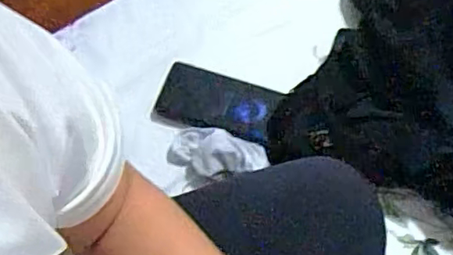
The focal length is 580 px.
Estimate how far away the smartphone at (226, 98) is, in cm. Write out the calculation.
Edge pixels: (161, 88), (268, 121)
True span across the view ≈ 13.7 cm
Span in pixels = √((268 - 161)² + (121 - 88)²) = 112 px
Distance from the camera = focal length × true span / span in pixels = 580 × 13.7 / 112 = 70.9 cm
